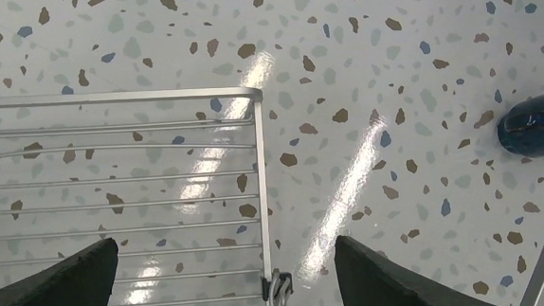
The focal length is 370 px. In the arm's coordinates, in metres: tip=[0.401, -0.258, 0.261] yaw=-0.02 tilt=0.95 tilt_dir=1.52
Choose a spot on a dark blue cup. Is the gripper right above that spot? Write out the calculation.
Dark blue cup: pixel (524, 126)
Spot straight below the gripper: (226, 229)
Offset right in the image: about 0.305 m
Offset up in the image: about 0.106 m
Image right, in the arm's axes = (cos(yaw), sin(yaw)) = (cos(-0.02), sin(-0.02)) = (1.000, -0.020)
Image up, in the arm's axes = (-sin(yaw), cos(yaw)) = (0.020, 1.000)
Move = offset right * image right + offset up * image up = 0.305 * (1.000, -0.020) + 0.106 * (0.020, 1.000) = (0.307, 0.100) m
New position = tip + move = (0.401, -0.258) + (0.307, 0.100) = (0.708, -0.158) m
Distance to move = sqrt(0.307^2 + 0.100^2) = 0.323 m
Lined up (within 0.02 m)? 0.323 >= 0.02, so no
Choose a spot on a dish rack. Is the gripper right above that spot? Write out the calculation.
Dish rack: pixel (259, 189)
Spot straight below the gripper: (226, 229)
Offset right in the image: about 0.028 m
Offset up in the image: about 0.037 m
Image right, in the arm's axes = (cos(yaw), sin(yaw)) = (cos(-0.02), sin(-0.02)) = (1.000, -0.020)
Image up, in the arm's axes = (-sin(yaw), cos(yaw)) = (0.020, 1.000)
Move = offset right * image right + offset up * image up = 0.028 * (1.000, -0.020) + 0.037 * (0.020, 1.000) = (0.029, 0.036) m
New position = tip + move = (0.401, -0.258) + (0.029, 0.036) = (0.430, -0.222) m
Distance to move = sqrt(0.029^2 + 0.036^2) = 0.046 m
Lined up (within 0.02 m)? 0.046 >= 0.02, so no
